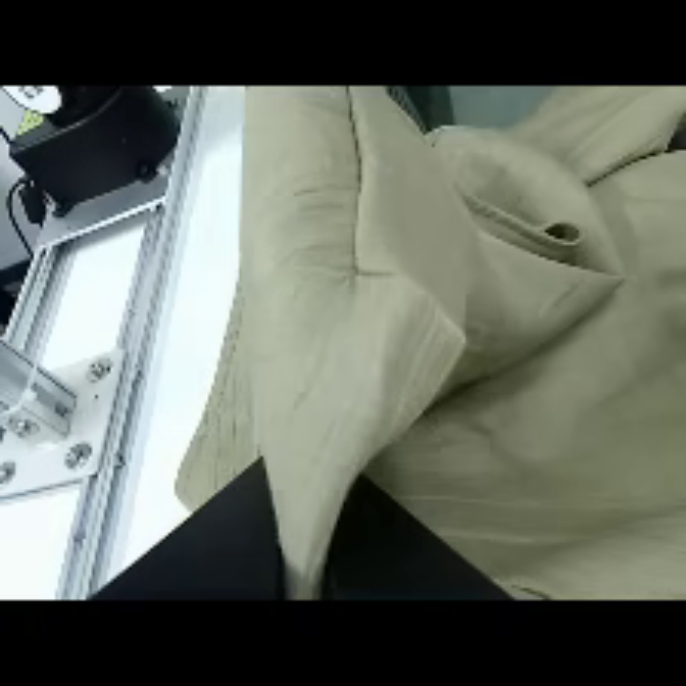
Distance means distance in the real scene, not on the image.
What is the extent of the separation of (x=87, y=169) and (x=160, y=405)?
29.6 cm

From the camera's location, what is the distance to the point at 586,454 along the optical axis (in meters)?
0.332

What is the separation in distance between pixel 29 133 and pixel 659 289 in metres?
0.560

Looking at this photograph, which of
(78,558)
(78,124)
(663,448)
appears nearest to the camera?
(663,448)

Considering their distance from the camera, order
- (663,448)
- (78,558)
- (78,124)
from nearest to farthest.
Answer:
(663,448) → (78,558) → (78,124)

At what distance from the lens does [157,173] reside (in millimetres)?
670

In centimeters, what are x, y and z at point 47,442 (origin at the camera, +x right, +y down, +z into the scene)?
(-18.5, 4.6, 52.0)

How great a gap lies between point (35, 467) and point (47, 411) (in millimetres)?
44

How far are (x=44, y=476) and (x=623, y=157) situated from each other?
1.408 ft

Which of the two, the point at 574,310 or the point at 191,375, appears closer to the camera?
the point at 574,310

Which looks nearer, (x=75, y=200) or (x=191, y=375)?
(x=191, y=375)

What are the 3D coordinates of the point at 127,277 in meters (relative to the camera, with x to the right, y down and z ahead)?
(-0.149, -0.090, 0.613)

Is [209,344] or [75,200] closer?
[209,344]

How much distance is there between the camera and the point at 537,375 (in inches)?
14.16

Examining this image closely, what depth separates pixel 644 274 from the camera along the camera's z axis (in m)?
0.363

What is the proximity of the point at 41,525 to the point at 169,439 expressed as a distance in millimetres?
109

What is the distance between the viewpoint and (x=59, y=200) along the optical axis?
702 millimetres

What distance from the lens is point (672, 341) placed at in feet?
1.118

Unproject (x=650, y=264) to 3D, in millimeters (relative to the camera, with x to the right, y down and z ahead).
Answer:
(182, -60, 364)

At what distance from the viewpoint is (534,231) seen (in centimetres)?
37.0

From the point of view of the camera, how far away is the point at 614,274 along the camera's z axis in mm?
363

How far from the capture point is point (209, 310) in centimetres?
53.4
